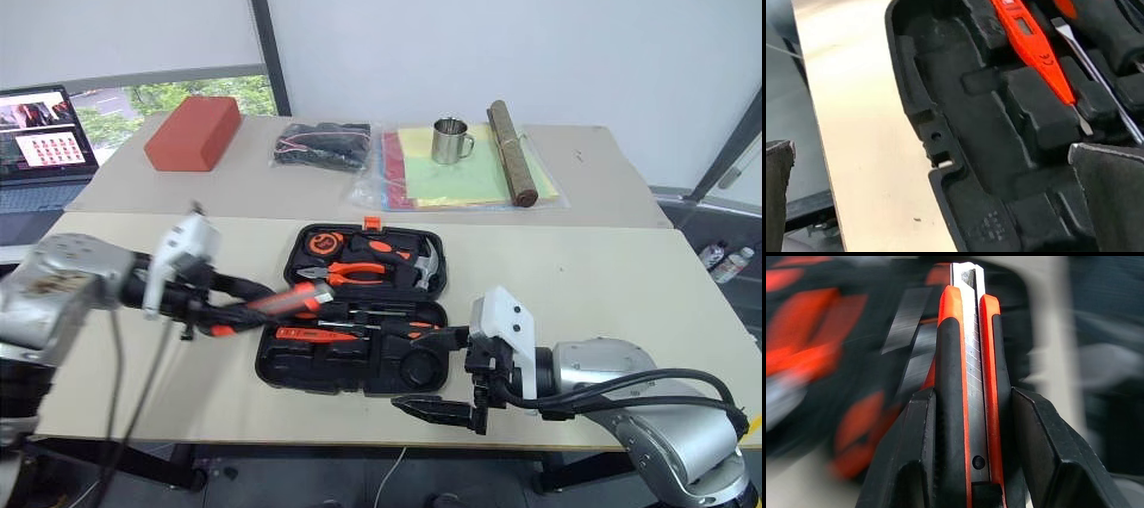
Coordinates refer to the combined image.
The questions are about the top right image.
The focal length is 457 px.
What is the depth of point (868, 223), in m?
0.224
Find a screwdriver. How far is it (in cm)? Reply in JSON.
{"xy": [1113, 18], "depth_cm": 24.4}
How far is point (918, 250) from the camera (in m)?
0.211
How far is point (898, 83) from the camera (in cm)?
23.9
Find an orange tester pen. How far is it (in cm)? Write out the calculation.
Location: (1030, 30)
Edge pixels: (1028, 64), (1053, 51)
Size in the image = √((1053 - 1028)² + (64 - 51)²) = 28 px
Physical size ≈ 1.5 cm
Distance = focal length · physical size / size in the image = 457 · 1.5 / 28 = 24.5 cm
